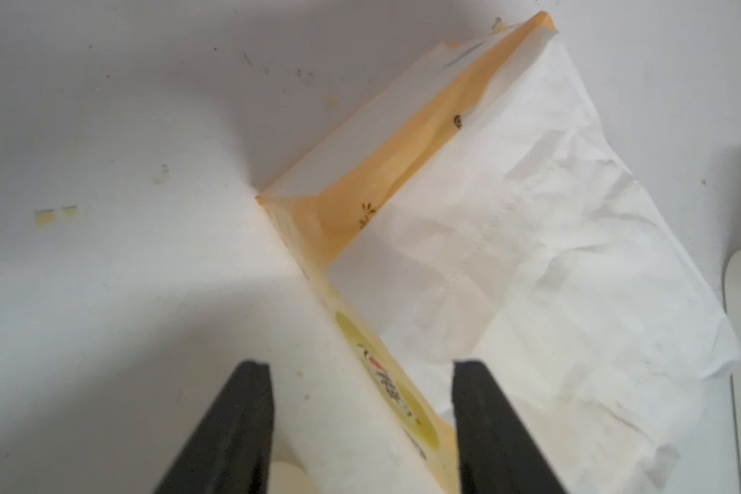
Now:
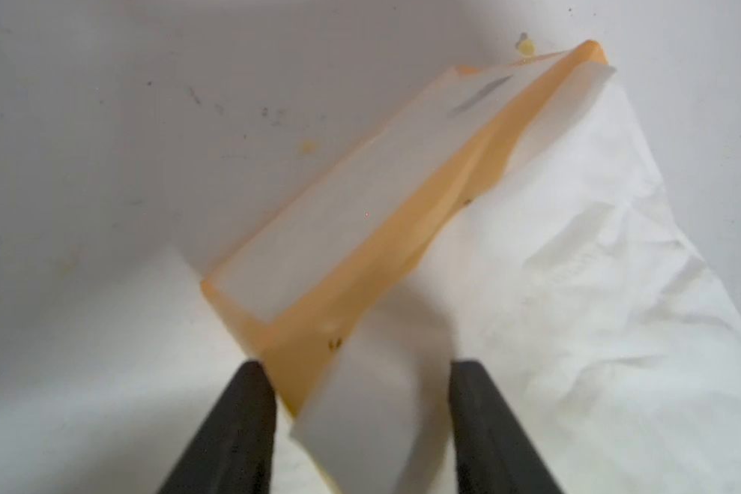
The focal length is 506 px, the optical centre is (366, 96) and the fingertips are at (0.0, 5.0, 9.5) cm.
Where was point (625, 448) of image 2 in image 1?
[583, 314]
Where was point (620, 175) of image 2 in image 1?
[566, 109]
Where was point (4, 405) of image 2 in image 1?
[118, 279]
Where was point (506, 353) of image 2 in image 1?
[498, 245]
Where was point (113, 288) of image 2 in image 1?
[192, 199]
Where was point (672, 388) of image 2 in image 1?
[616, 270]
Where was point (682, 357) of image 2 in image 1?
[622, 246]
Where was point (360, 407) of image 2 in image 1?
[385, 270]
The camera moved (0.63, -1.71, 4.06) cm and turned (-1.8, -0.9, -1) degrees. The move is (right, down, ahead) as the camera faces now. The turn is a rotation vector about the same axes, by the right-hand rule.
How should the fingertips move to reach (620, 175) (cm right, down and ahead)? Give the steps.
In image 1: (566, 109)
Lens distortion: small
Corrected for the turn = (566, 109) rotated by (1.8, 0.9, 1) degrees = (575, 97)
Parallax in y = 97 - 175 = -78 px
Pixels from centre = 97 - 96 = 1 px
Depth = (focal length * move down - pixels from centre * move ahead) / parallax = (506 * (-1.71) - 1 * 4.06) / (-78) = (-865.26 - 4.06) / (-78) = -869.32 / (-78) = 11.1 cm
Right of the camera = (x - centre x) * depth / focal length = (620 - 366) * 11.1 / 506 = 5.6 cm
Down from the camera = (y - centre y) * depth / focal length = (175 - 96) * 11.1 / 506 = 1.7 cm
From the fingertips = (right, down, depth) - fingertips = (5.6, 1.7, 11.1) - (0.0, 5.0, 9.5) = (5.6, -3.3, 1.6) cm
Would closing now pinch that exact spot? no
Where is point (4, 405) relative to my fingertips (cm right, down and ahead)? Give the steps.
In image 1: (118, 279)
Lens distortion: small
Corrected for the turn = (118, 279) rotated by (1.8, 0.9, 1) degrees = (127, 256)
Parallax in y = 256 - 405 = -149 px
Pixels from centre = 256 - 96 = 160 px
Depth = (focal length * move down - pixels from centre * move ahead) / parallax = (506 * (-1.71) - 160 * 4.06) / (-149) = (-865.26 - 649.6) / (-149) = -1514.86 / (-149) = 10.2 cm
Right of the camera ≈ -7.3 cm
Down from the camera ≈ 5.9 cm
From the fingertips = (right, down, depth) - fingertips = (-7.3, 5.9, 10.2) - (0.0, 5.0, 9.5) = (-7.3, 0.9, 0.7) cm
Would closing now pinch that exact spot? no
